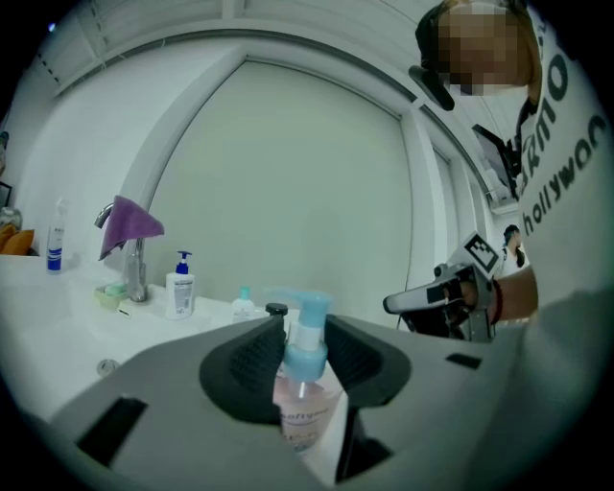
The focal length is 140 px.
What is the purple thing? A cloth
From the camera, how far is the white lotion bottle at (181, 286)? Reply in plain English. Relative to the camera, the white lotion bottle at (181, 286) sits at a depth of 278mm.
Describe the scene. A gripper holds a pump bottle near a white sink, where a cloth hangs over the faucet and other bottles stand along the edge. A person in a white shirt with dark lettering is on the right, holding another gripper device. Behind the sink is a large pale panel set in a white wall.
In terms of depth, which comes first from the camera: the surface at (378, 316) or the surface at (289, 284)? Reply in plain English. Of the surface at (378, 316) and the surface at (289, 284), the shallower in depth is the surface at (289, 284).
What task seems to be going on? Handling a pump bottle at a sink
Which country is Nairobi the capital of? Kenya
